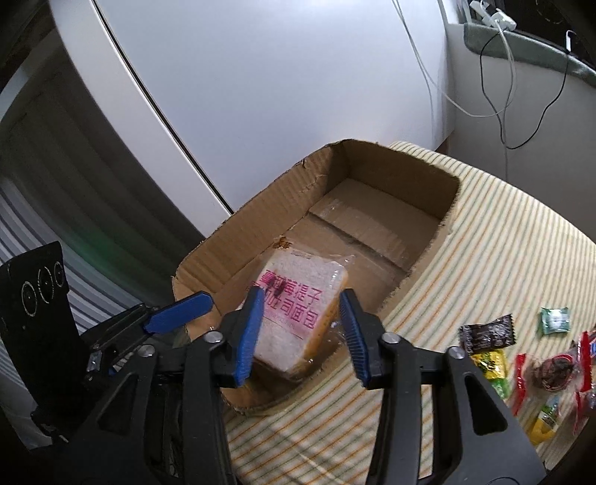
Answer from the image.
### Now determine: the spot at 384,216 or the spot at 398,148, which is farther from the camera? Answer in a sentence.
That would be the spot at 398,148.

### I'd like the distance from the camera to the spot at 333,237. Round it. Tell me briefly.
Somewhere near 0.25 m.

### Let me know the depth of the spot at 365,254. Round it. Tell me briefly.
0.22 m or so.

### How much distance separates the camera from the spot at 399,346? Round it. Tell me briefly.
Looks like 0.07 m.

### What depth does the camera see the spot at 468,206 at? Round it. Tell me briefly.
0.21 m, roughly.

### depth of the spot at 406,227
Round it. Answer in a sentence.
It's about 0.22 m away.

